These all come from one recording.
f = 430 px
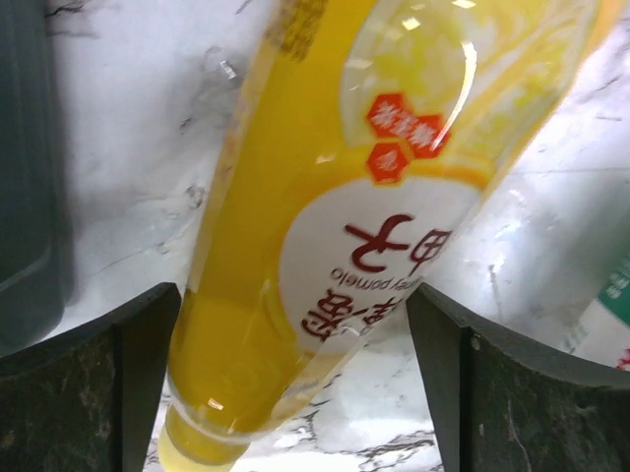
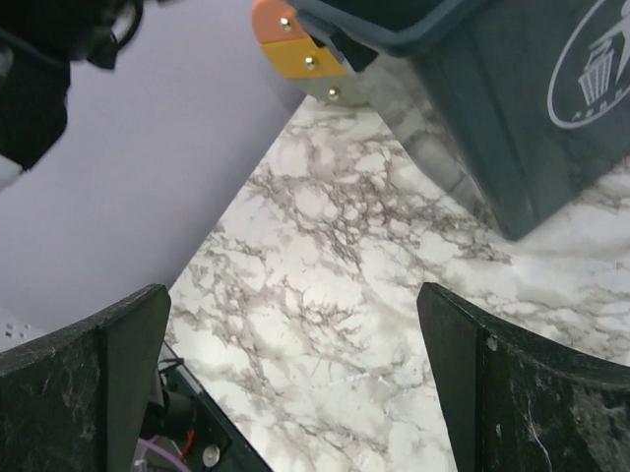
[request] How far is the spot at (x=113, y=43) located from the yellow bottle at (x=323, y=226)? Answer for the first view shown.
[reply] Close to 10.7 centimeters.
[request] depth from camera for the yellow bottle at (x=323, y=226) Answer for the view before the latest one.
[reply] Around 8.5 centimeters.
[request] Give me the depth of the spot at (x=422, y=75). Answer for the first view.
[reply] I'd estimate 7.1 centimeters.
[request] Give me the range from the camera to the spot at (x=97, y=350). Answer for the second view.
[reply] About 9.9 centimeters from the camera.
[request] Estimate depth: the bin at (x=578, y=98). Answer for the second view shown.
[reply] Looks like 37.0 centimeters.
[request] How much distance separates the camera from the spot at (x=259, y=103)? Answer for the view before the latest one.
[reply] 8.2 centimeters.
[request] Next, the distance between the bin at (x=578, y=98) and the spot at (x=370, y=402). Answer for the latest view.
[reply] approx 39.0 centimeters
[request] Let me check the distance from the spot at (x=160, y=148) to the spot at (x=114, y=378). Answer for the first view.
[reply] Best guess: 8.1 centimeters.
